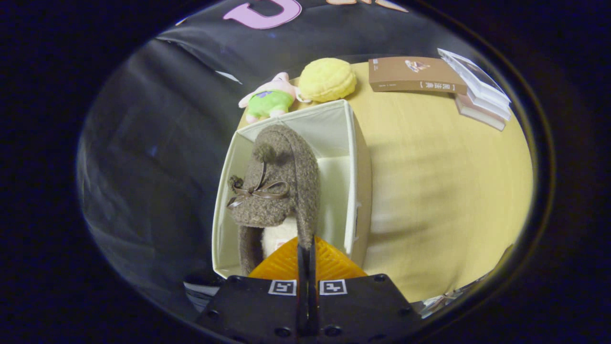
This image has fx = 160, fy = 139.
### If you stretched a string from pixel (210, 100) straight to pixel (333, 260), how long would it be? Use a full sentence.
The real-world distance between pixel (210, 100) and pixel (333, 260) is approximately 837 millimeters.

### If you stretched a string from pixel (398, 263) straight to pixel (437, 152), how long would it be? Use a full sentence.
The real-world distance between pixel (398, 263) and pixel (437, 152) is approximately 247 millimeters.

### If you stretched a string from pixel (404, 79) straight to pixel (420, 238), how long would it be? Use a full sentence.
The real-world distance between pixel (404, 79) and pixel (420, 238) is approximately 388 millimeters.

